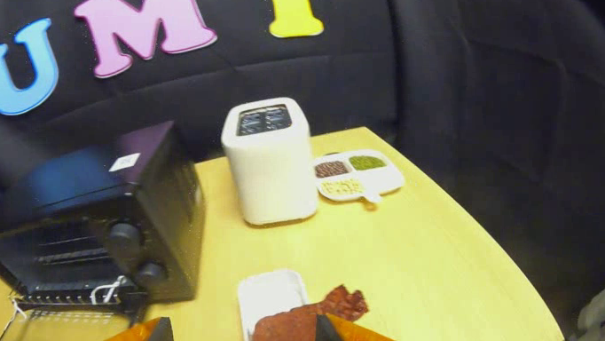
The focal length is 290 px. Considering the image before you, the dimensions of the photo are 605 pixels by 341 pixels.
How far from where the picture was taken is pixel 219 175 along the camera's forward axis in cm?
61.1

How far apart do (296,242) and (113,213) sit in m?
0.248

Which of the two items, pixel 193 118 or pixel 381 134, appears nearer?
pixel 193 118

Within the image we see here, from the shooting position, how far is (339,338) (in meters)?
0.109

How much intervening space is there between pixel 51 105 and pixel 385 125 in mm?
1099

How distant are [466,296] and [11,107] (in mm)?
1185

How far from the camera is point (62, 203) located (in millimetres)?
225

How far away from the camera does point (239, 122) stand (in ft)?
1.514

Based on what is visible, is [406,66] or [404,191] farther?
[406,66]

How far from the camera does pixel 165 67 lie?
70.3 centimetres

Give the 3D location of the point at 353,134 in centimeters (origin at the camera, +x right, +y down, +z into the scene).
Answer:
(12.8, -10.3, 71.2)

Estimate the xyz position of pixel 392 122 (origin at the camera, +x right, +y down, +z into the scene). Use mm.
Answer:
(330, -204, 1010)

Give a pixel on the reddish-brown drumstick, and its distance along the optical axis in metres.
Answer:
(298, 328), 0.220 metres

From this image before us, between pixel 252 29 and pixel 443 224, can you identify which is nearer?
pixel 443 224

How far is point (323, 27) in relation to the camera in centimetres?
78.7

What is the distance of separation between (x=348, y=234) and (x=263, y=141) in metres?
0.186

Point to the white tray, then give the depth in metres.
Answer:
[271, 297], 0.292 metres

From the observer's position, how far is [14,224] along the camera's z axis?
205 mm

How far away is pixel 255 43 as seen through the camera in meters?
0.753
